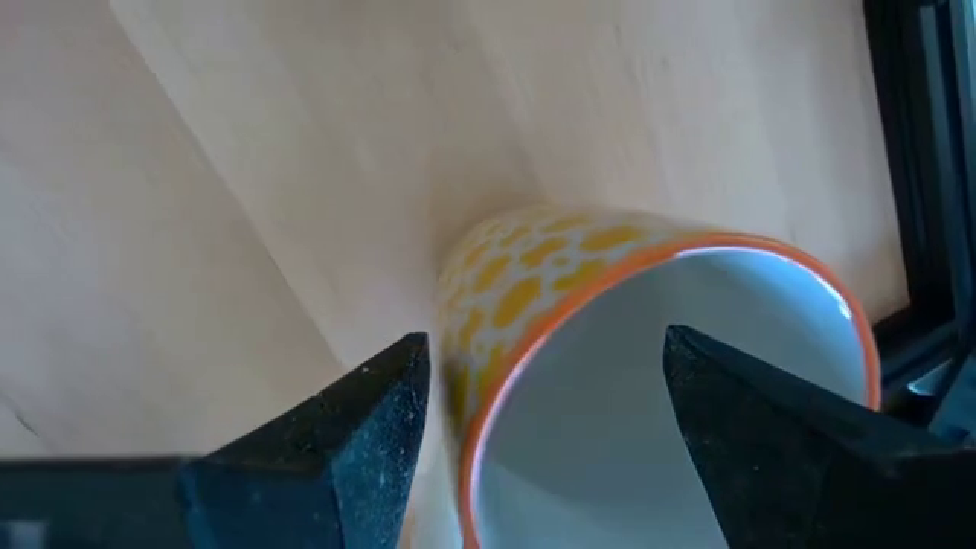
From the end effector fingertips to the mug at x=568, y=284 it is 0.032 metres.
